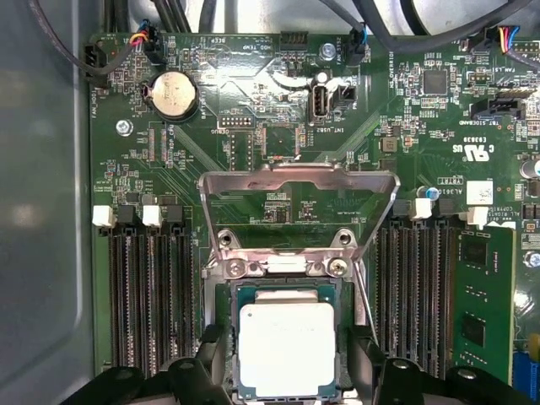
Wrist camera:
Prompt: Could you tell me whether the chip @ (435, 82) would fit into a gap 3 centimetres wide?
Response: yep

